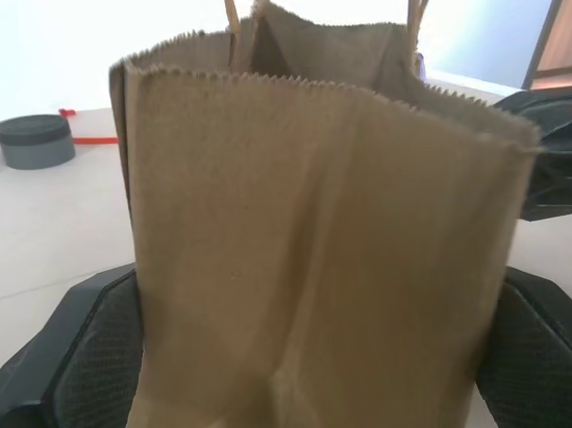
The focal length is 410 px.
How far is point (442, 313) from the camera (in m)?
0.072
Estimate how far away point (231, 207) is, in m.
0.079
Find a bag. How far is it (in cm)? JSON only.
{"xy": [325, 203], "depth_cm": 8.3}
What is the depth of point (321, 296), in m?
0.095
